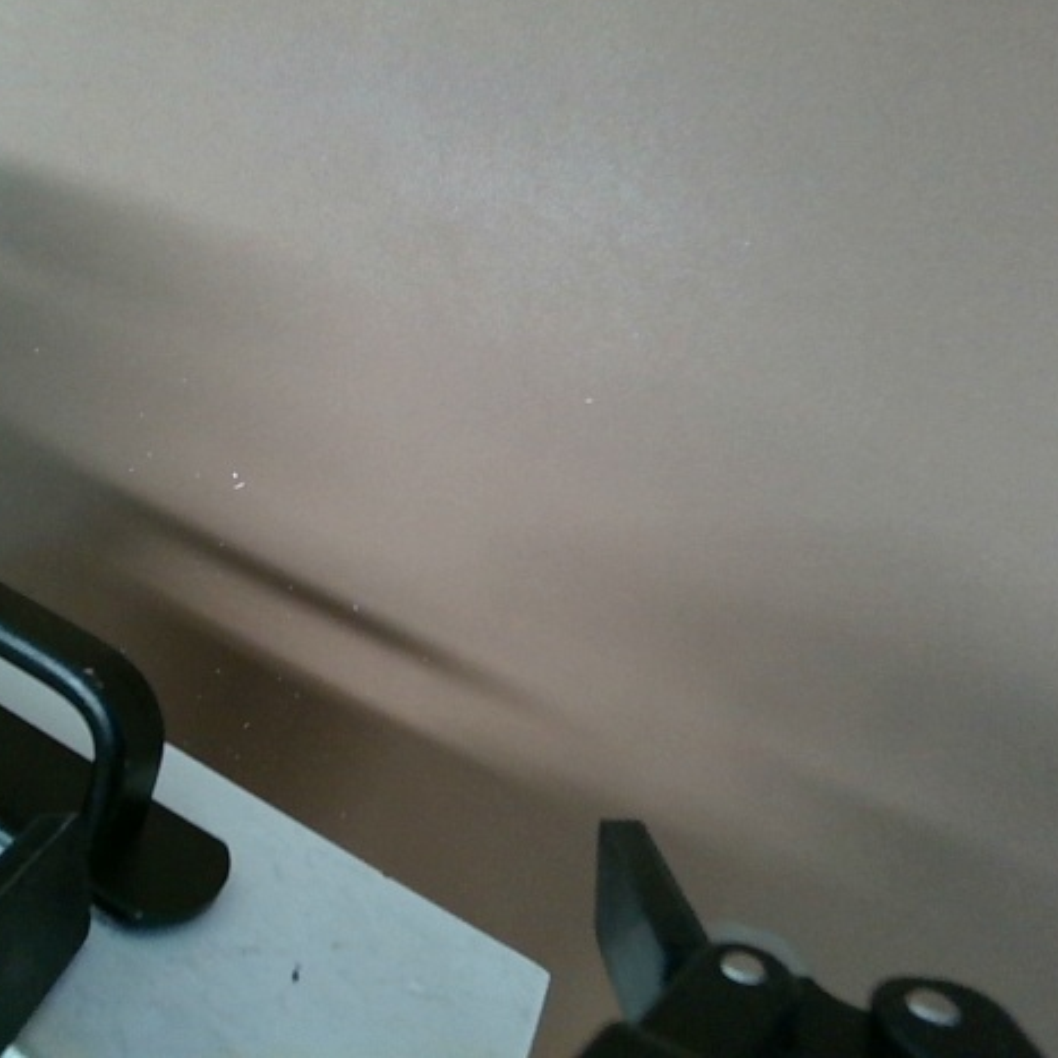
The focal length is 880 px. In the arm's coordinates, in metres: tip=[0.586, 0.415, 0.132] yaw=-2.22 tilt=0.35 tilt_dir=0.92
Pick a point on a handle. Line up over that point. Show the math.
Handle: at (16, 653)
Going straight down, the gripper lands at: (508, 655)
Gap right in the image: about -0.041 m
Gap up in the image: about 0.042 m
Image right, in the arm's axes = (cos(yaw), sin(yaw)) = (cos(-2.22), sin(-2.22)) = (-0.605, -0.797)
Image up, in the arm's axes = (-sin(yaw), cos(yaw)) = (0.797, -0.605)
Move = gap right * image right + gap up * image up = -0.041 * (-0.605, -0.797) + 0.042 * (0.797, -0.605) = (0.058, 0.007) m
New position = tip + move = (0.586, 0.415) + (0.058, 0.007) = (0.644, 0.422) m
Length of the move = sqrt(0.058^2 + 0.007^2) = 0.058 m
Already lined up (within 0.02 m)? 0.058 >= 0.02, so no
